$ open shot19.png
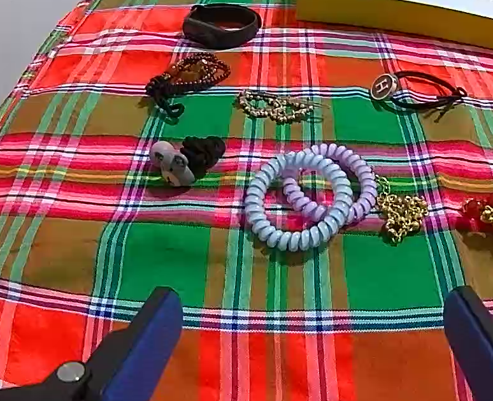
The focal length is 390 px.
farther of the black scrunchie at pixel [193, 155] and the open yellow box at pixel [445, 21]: The open yellow box
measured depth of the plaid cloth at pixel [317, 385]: 14.6cm
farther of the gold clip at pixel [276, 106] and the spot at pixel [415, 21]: The spot at pixel [415, 21]
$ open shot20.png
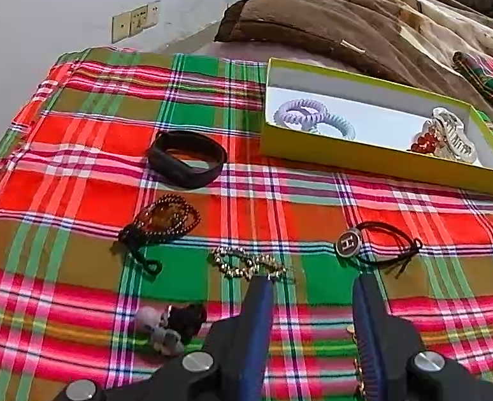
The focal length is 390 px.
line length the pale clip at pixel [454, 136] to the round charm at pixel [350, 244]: 19.6cm
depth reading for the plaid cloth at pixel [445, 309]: 25.3cm
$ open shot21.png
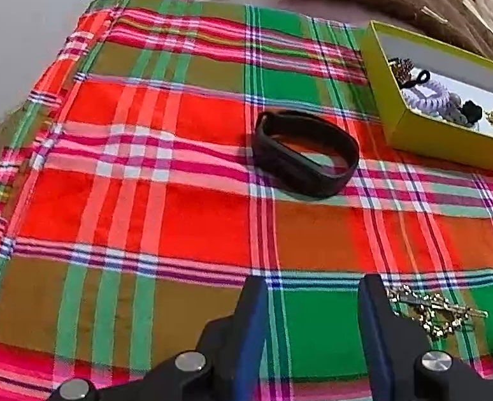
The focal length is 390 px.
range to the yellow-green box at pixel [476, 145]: 24.5cm
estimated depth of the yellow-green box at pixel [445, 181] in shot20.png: 35.7cm
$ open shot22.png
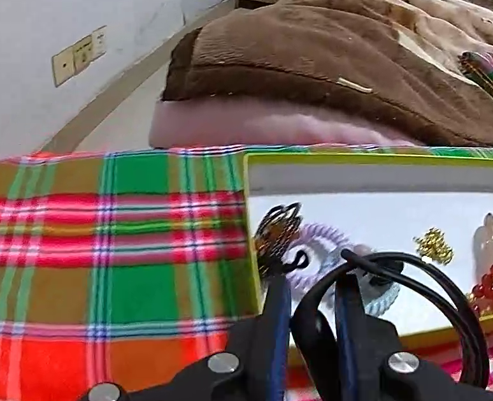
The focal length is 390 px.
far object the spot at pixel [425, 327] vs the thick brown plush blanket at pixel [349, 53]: The thick brown plush blanket at pixel [349, 53]
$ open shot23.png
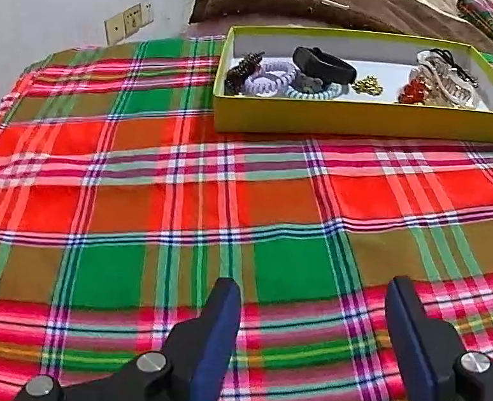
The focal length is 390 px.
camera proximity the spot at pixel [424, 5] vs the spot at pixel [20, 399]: The spot at pixel [20, 399]
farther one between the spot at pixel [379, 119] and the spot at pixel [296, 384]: The spot at pixel [379, 119]
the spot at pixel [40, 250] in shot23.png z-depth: 23.1cm
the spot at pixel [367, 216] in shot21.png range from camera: 21.3cm
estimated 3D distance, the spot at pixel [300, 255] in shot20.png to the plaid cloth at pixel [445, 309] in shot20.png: 11.5cm
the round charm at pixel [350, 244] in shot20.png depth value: 27.8cm
